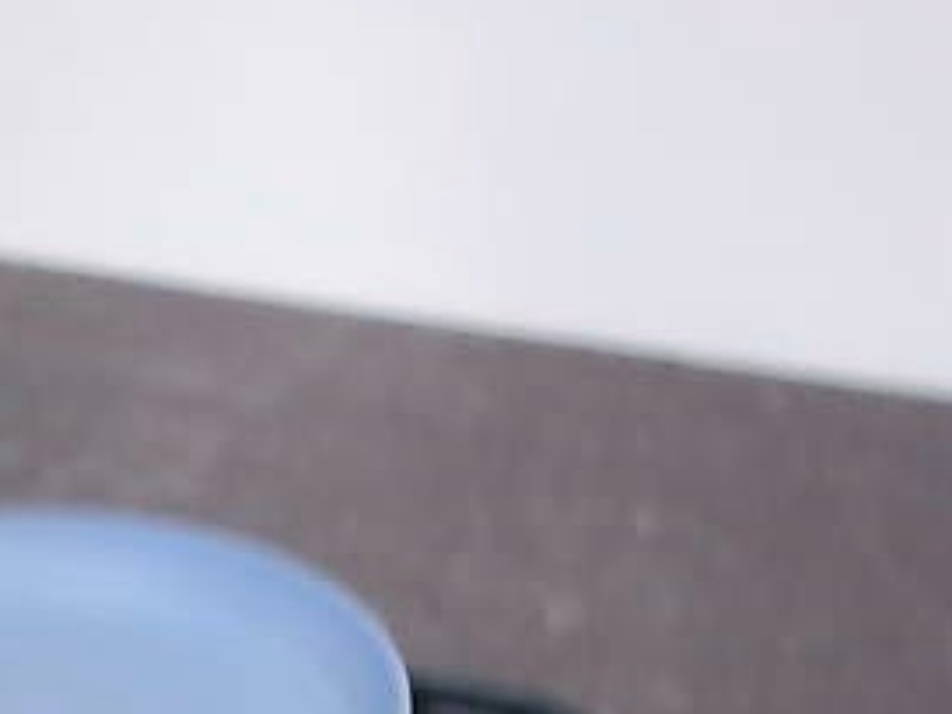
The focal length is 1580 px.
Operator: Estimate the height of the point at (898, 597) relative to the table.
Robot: About 0.000 m.
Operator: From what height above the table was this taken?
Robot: About 0.234 m.
